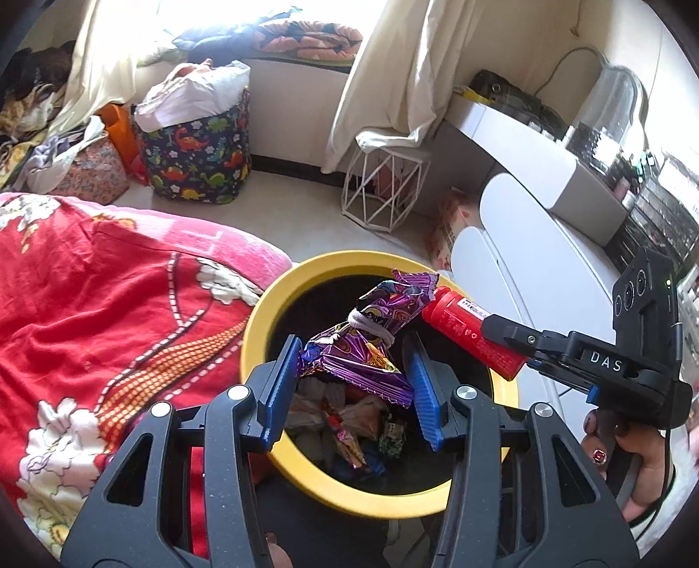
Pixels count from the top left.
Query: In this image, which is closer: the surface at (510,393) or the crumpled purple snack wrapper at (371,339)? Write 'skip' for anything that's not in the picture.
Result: The crumpled purple snack wrapper at (371,339)
